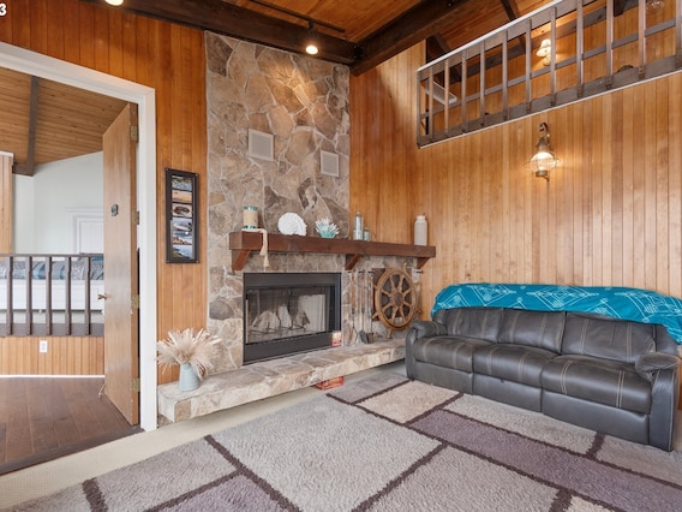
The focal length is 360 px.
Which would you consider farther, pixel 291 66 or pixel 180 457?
pixel 291 66

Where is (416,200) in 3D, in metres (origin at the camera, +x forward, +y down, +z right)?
(4.88, -0.75, 1.01)

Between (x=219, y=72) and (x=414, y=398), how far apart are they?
327 centimetres

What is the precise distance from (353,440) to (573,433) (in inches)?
61.5

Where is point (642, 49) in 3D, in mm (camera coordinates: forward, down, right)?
(2959, -1663, 2436)

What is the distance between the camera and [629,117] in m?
3.34

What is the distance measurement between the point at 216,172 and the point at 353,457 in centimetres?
238

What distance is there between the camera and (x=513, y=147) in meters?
4.08

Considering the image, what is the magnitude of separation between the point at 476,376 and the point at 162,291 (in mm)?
2722

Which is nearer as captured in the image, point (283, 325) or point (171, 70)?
point (171, 70)

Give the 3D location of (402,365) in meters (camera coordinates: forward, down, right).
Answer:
(4.29, 1.30, 0.73)

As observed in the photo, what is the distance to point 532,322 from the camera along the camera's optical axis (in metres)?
3.47

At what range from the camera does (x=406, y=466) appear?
2.11m

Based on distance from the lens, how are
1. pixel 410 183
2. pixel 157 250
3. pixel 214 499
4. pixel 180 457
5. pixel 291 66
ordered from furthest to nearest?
pixel 410 183 > pixel 291 66 > pixel 157 250 > pixel 180 457 > pixel 214 499

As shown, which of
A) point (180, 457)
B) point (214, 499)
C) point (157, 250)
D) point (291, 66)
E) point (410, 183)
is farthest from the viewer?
point (410, 183)

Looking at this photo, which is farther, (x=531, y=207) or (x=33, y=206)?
(x=33, y=206)

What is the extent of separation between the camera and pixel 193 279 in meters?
2.90

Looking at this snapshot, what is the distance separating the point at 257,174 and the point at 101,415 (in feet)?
7.75

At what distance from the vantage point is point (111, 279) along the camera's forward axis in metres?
3.07

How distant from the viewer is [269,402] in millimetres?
3076

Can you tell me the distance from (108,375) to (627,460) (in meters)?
3.92

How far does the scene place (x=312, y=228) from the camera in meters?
3.76

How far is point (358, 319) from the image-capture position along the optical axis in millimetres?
4124
